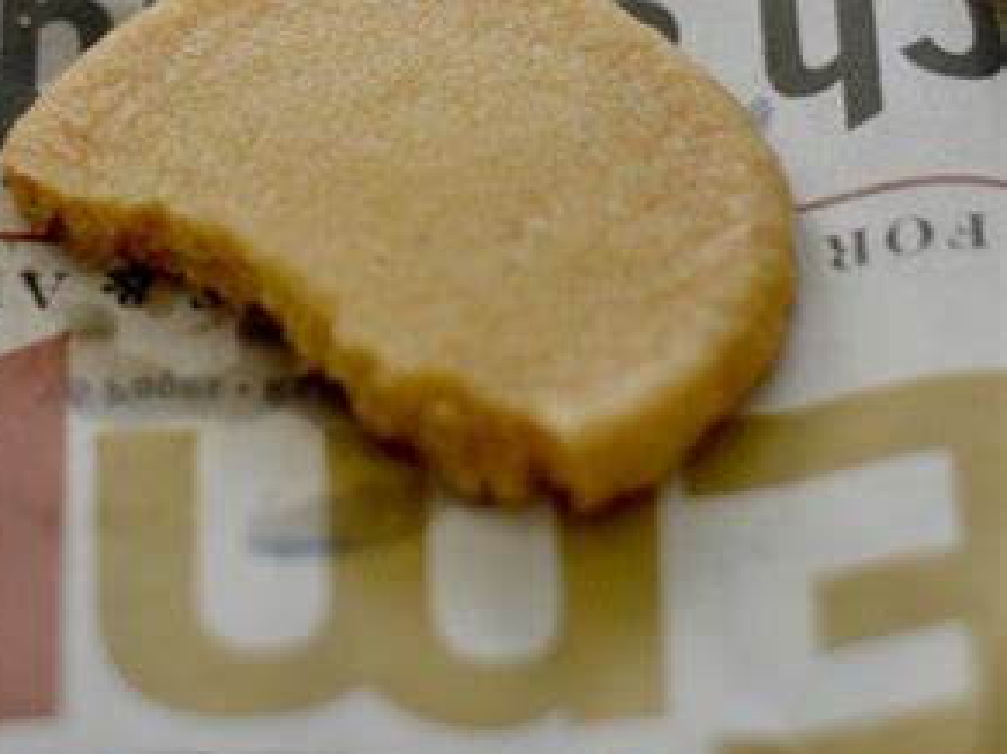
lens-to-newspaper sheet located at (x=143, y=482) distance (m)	0.315
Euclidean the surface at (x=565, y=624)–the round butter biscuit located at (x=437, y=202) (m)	0.036
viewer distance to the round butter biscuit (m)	0.321
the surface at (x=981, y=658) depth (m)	0.303
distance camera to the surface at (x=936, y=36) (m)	0.337
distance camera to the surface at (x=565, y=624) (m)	0.307
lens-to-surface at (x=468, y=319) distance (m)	0.314
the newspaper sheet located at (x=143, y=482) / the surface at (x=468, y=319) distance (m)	0.028
